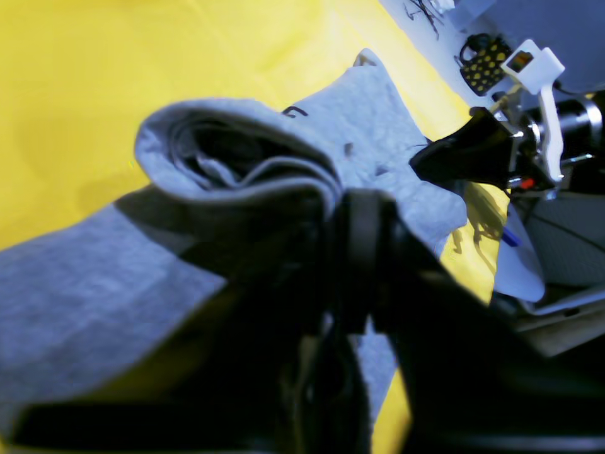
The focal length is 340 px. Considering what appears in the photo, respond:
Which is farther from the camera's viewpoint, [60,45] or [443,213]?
[443,213]

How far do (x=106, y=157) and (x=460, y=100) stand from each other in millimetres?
585

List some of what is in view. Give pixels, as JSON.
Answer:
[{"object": "shirt", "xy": [234, 157]}]

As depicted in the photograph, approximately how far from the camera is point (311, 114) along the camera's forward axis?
0.868 feet

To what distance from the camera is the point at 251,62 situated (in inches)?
11.16

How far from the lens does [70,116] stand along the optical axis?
0.178m

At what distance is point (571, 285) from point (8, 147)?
1.352m

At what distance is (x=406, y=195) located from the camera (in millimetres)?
298

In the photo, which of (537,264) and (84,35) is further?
(537,264)

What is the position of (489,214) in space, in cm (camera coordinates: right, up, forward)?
(25.3, 1.7, 43.6)

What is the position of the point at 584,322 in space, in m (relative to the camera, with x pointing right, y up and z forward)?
(0.918, -0.311, 1.006)

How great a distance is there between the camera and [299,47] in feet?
1.113

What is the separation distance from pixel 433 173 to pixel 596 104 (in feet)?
0.533

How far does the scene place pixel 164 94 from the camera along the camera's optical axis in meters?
0.218

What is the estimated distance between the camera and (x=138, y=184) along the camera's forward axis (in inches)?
7.14

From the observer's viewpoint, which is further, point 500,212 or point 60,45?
point 500,212

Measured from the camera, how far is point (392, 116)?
350 mm
